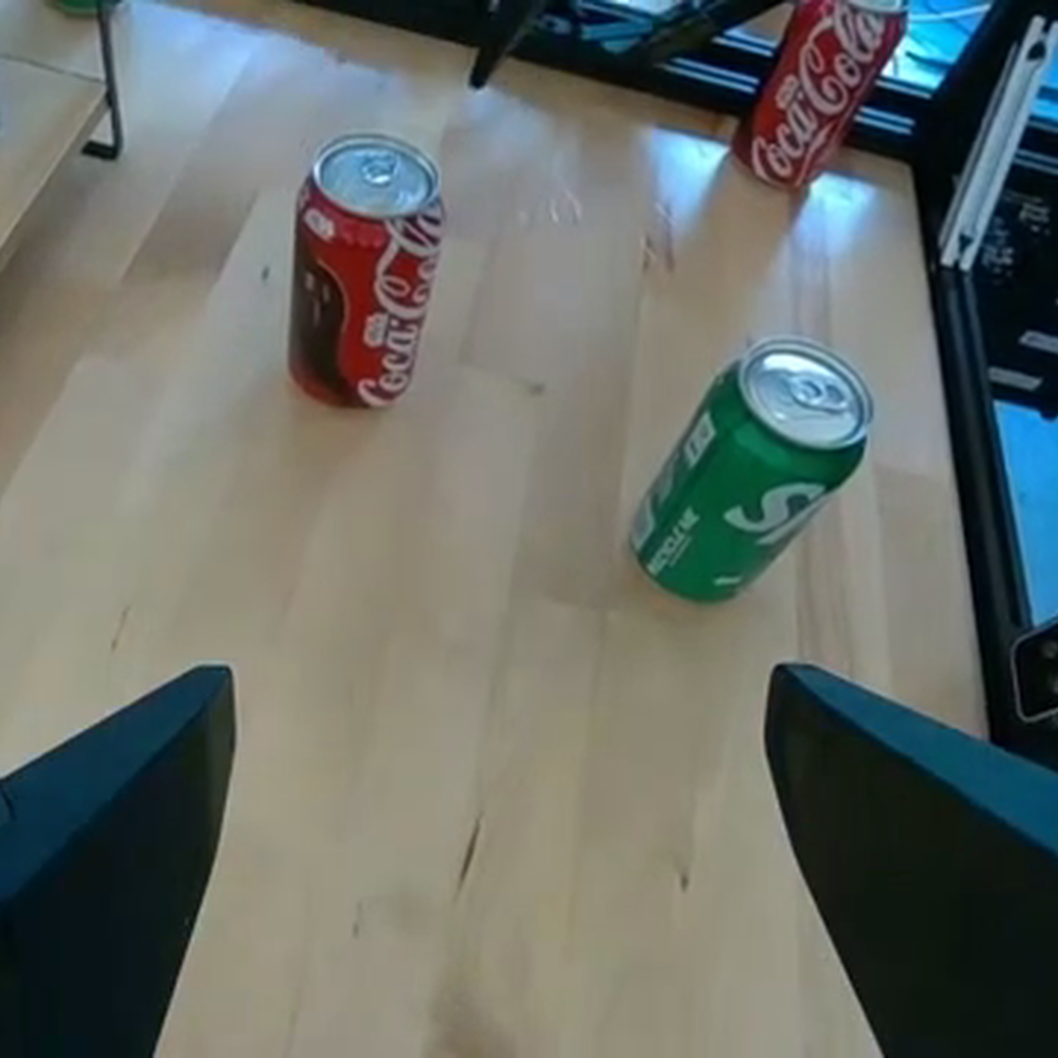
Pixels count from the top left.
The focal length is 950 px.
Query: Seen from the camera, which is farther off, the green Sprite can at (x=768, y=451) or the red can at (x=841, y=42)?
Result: red can
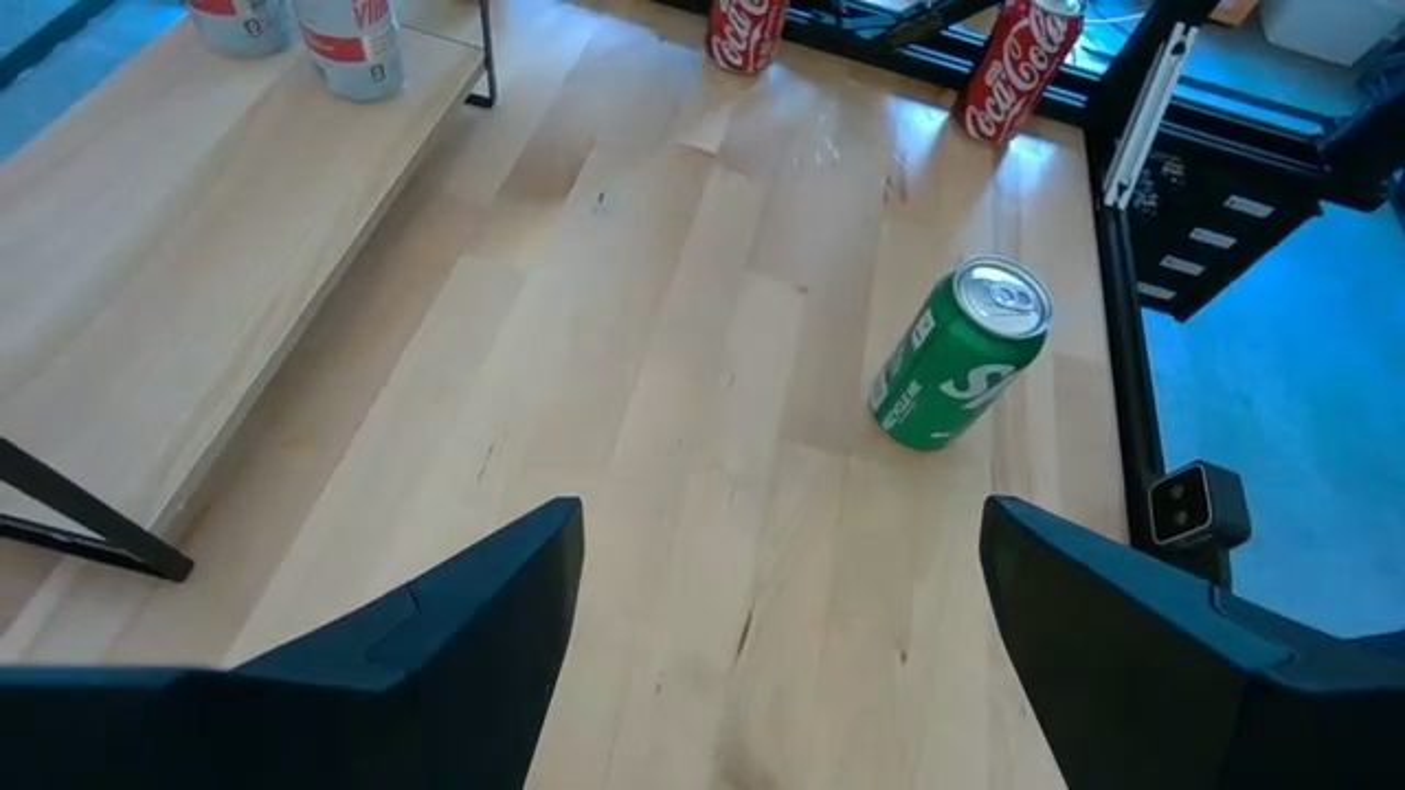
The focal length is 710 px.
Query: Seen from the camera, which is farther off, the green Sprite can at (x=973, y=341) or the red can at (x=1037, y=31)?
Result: red can
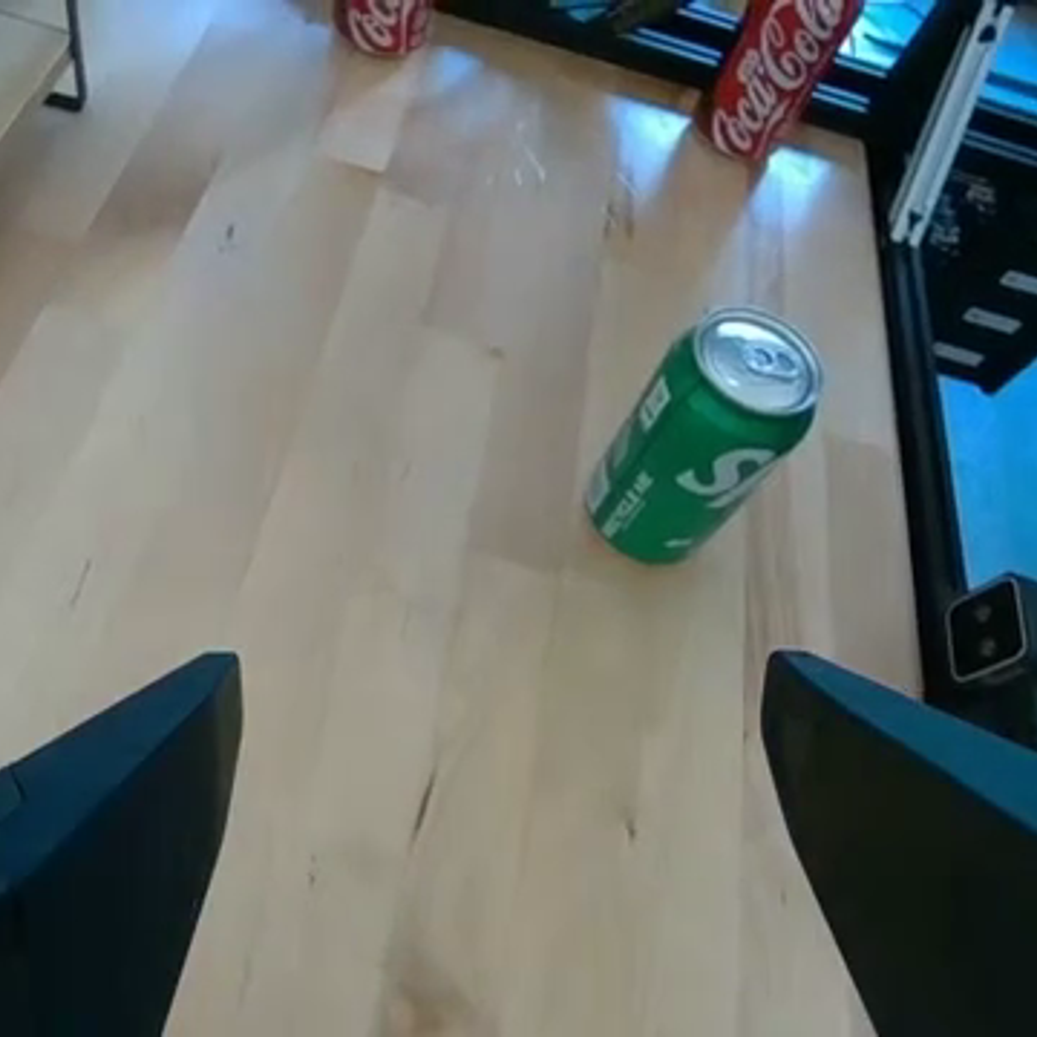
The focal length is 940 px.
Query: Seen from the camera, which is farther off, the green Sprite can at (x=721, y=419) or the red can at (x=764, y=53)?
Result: red can
